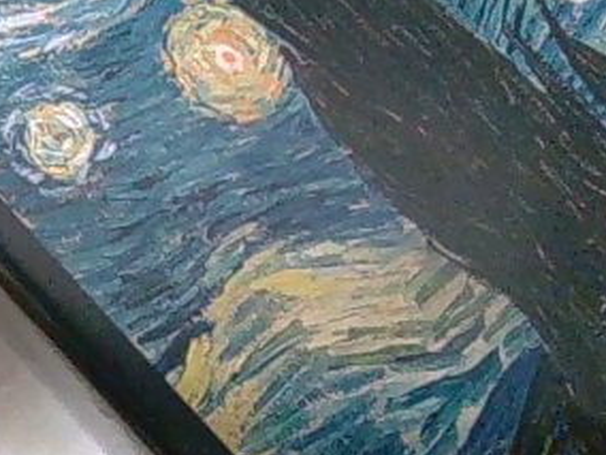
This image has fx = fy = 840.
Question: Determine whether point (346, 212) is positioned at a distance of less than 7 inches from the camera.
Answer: yep

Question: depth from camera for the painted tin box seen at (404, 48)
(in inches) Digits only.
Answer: 4.3

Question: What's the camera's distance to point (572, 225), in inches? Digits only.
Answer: 4.4

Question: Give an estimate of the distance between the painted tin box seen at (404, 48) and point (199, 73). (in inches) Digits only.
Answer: 1.1

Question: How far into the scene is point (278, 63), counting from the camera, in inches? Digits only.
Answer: 4.0

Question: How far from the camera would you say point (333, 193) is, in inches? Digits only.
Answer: 4.0

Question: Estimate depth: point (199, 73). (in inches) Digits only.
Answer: 3.9

